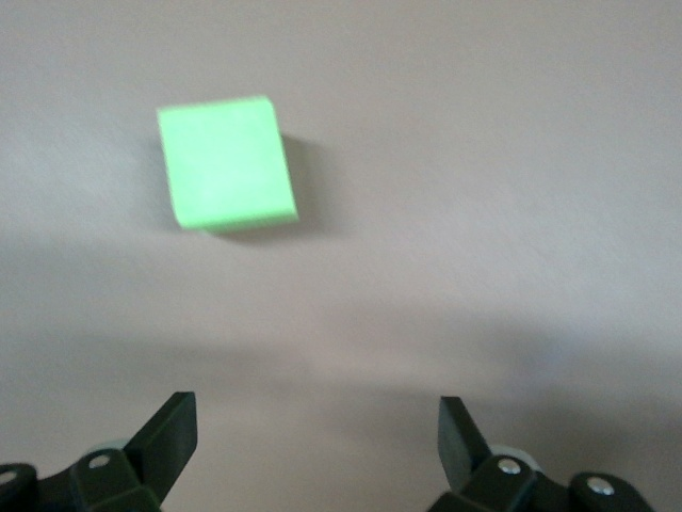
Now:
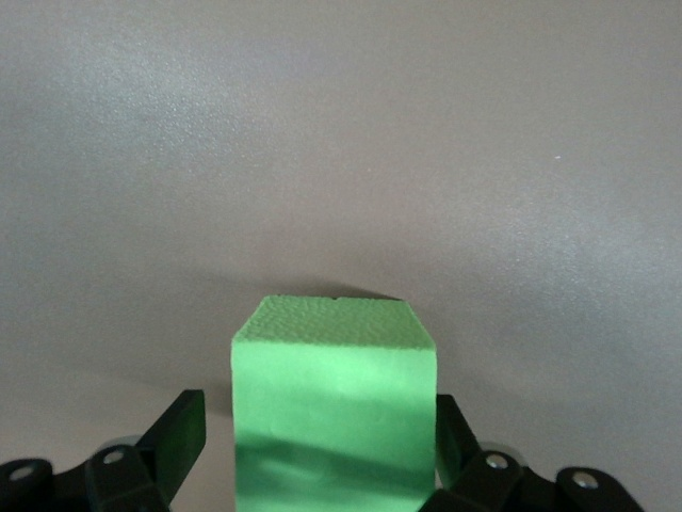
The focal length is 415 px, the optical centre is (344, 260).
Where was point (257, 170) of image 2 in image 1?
[163, 59]
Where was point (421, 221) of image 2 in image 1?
[271, 74]
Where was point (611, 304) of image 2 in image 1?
[401, 107]
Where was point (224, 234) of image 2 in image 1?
[148, 102]
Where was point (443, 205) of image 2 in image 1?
[282, 62]
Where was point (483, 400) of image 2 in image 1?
[337, 184]
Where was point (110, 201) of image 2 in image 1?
[70, 93]
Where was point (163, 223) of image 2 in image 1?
[108, 102]
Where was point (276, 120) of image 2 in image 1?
[170, 27]
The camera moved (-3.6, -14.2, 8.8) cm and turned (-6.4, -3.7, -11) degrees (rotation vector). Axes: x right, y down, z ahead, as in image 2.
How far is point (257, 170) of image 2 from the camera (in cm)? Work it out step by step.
Match in image 1: (163, 59)
Lens distortion: small
Corrected for the turn = (163, 59) rotated by (6.4, 3.7, 11) degrees = (230, -26)
Shift in y = -26 − 170 = -196 px
Pixels from centre = -26 − 260 = -286 px
Depth = (focal length × move down − pixels from centre × move ahead) / shift = (415 × (-14.2) − (-286) × 8.8) / (-196) = (-5893 − (-2516.8)) / (-196) = -3376.2 / (-196) = 17.2 cm
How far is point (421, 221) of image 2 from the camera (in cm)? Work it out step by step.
Match in image 1: (271, 74)
Lens distortion: small
Corrected for the turn = (271, 74) rotated by (6.4, 3.7, 11) degrees = (338, 8)
Shift in y = 8 − 221 = -213 px
Pixels from centre = 8 − 260 = -252 px
Depth = (focal length × move down − pixels from centre × move ahead) / shift = (415 × (-14.2) − (-252) × 8.8) / (-213) = (-5893 − (-2217.6)) / (-213) = -3675.4 / (-213) = 17.3 cm
